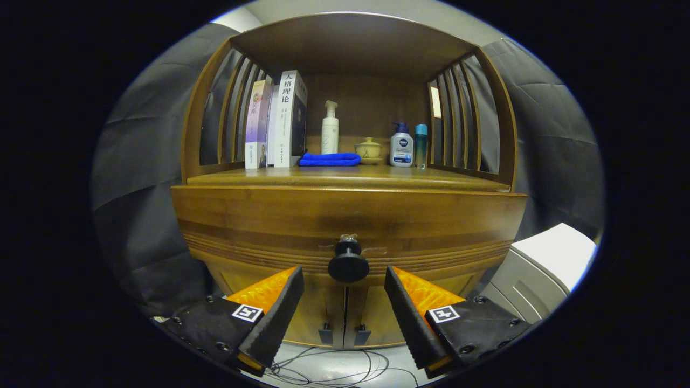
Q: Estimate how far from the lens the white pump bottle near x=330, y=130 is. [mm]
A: Roughly 415 mm.
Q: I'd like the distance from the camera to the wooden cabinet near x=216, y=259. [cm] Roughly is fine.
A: The wooden cabinet near x=216, y=259 sits about 20 cm away.
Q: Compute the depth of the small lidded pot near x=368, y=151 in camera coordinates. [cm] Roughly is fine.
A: It's about 44 cm away.
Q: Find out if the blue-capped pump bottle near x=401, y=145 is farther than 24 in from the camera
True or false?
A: False
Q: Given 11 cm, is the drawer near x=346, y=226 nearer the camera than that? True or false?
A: False
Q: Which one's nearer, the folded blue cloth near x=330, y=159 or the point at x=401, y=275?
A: The point at x=401, y=275 is nearer the lens.
